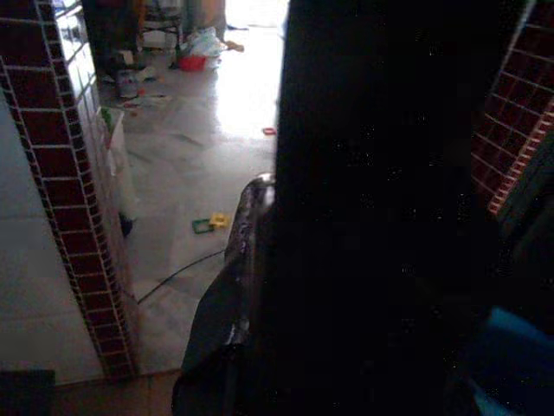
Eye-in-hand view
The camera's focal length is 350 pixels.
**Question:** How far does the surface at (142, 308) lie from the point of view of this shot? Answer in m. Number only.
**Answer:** 0.967

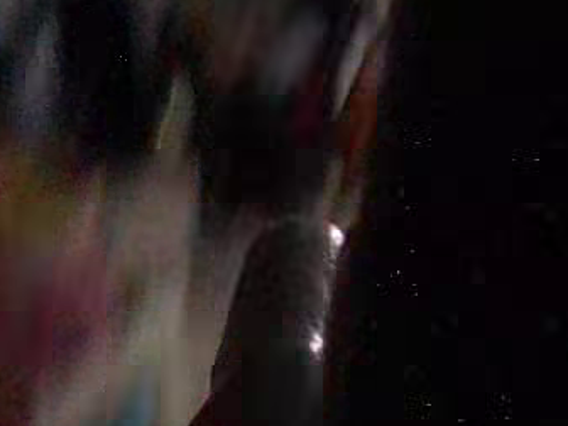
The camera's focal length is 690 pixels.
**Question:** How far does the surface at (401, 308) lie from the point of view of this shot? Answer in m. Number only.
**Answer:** 0.057

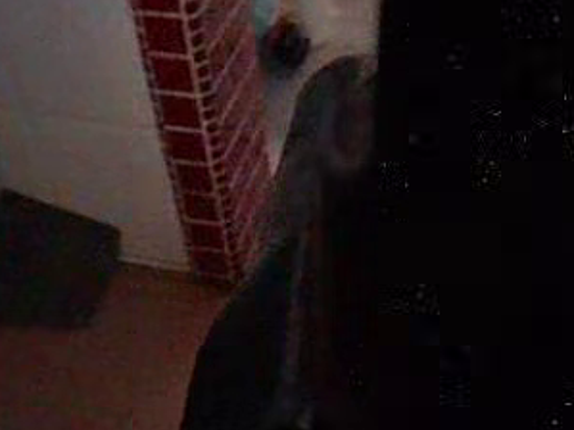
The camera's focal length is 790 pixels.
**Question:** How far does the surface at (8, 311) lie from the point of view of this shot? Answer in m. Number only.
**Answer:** 1.011

